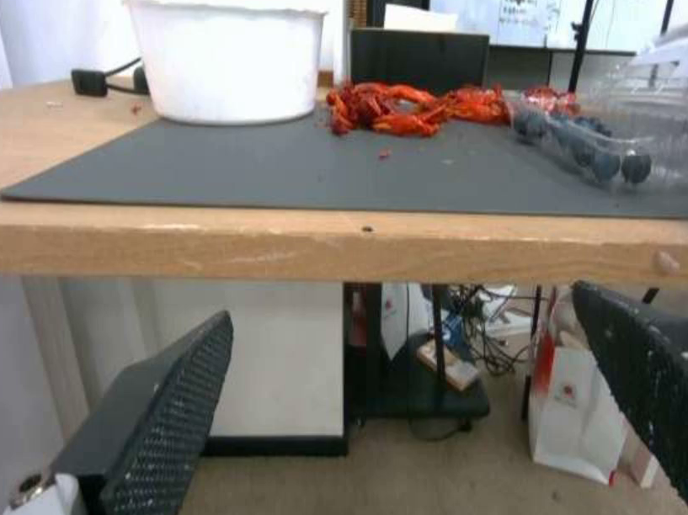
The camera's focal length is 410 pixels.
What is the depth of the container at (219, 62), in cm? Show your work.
Physical size: about 18.6 cm
Edges: (141, 55), (317, 72)
Size in pixels = sqrt((317 - 141)^2 + (72 - 55)^2) = 177 px
Distance from the camera = focal length * physical size / size in pixels = 410 * 18.6 / 177 = 43.1 cm
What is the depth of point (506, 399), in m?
1.35
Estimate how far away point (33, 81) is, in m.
0.82
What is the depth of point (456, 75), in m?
0.70
